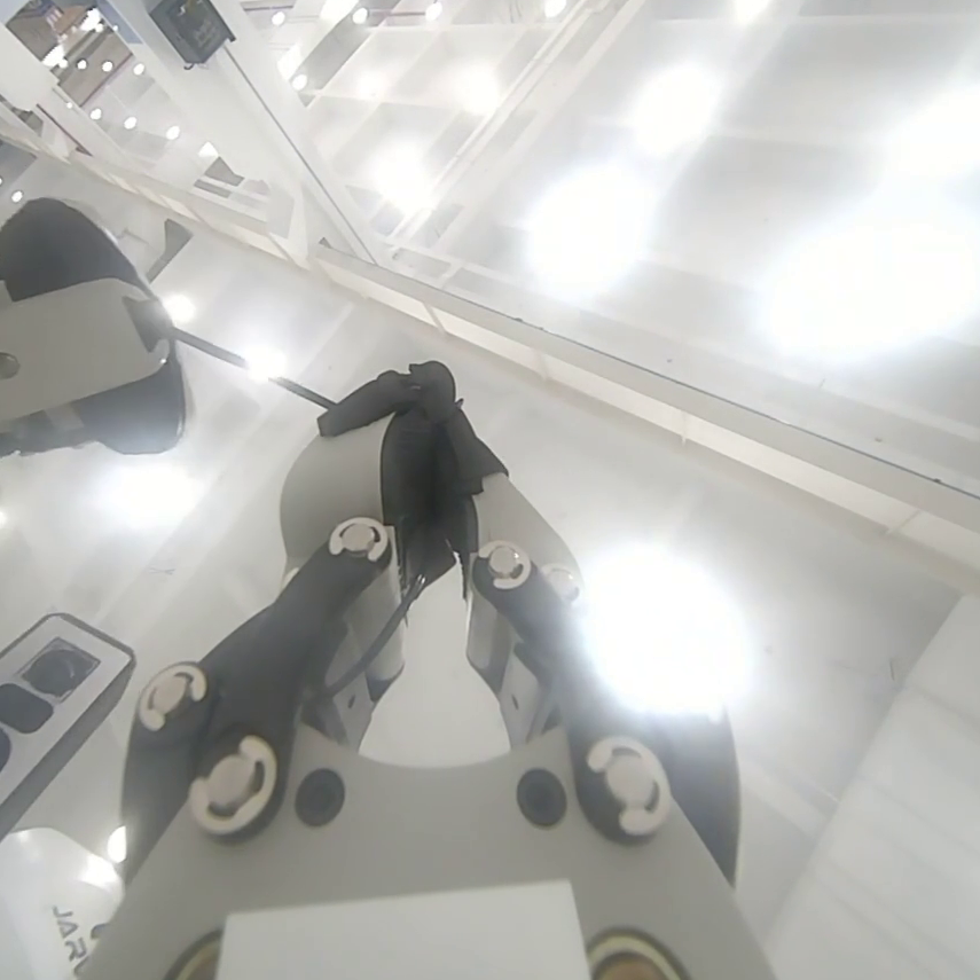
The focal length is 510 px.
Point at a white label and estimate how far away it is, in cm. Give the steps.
Position in the image: (493, 964)
Edges: (220, 962), (586, 962)
Span in the image = 586 - 220 = 366 px
Physical span ~ 3.4 cm
Distance = focal length * physical span / span in the image = 510 * 3.4 / 366 = 4.7 cm
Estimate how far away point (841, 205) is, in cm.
373.2
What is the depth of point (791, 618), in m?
4.323
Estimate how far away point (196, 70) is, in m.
4.877
